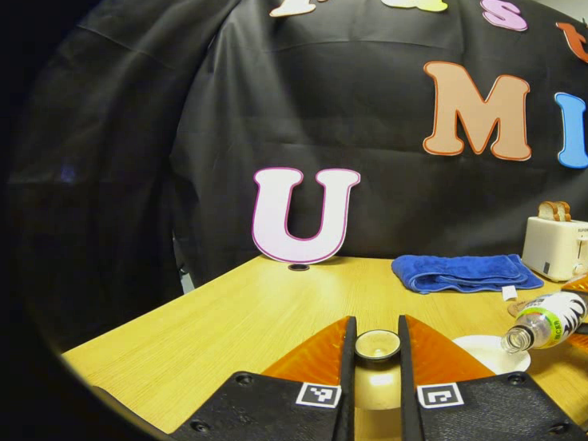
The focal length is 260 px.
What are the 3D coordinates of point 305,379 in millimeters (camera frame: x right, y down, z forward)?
(-2, 68, 80)

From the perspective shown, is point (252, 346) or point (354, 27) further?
point (354, 27)

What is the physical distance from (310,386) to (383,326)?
304mm

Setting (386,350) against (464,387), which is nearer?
(464,387)

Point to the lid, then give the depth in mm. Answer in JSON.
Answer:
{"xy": [377, 345], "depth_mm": 108}

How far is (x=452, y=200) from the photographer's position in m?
0.596

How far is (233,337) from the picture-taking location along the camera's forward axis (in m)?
0.298

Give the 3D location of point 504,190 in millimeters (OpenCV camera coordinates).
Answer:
(578, -92, 530)

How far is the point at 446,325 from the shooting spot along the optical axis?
298mm

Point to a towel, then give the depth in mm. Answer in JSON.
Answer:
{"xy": [466, 274], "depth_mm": 445}

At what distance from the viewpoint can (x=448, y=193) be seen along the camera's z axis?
596 millimetres

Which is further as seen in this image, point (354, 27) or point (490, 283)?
point (354, 27)

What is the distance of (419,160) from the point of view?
60.8cm

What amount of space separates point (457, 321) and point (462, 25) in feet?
3.220

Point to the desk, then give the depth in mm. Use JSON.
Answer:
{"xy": [244, 313], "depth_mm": 372}

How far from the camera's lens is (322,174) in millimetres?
716

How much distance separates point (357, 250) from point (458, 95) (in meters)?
0.598

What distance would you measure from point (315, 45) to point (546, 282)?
1.021 meters

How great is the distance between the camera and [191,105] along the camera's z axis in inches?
24.77

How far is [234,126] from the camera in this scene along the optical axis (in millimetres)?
719
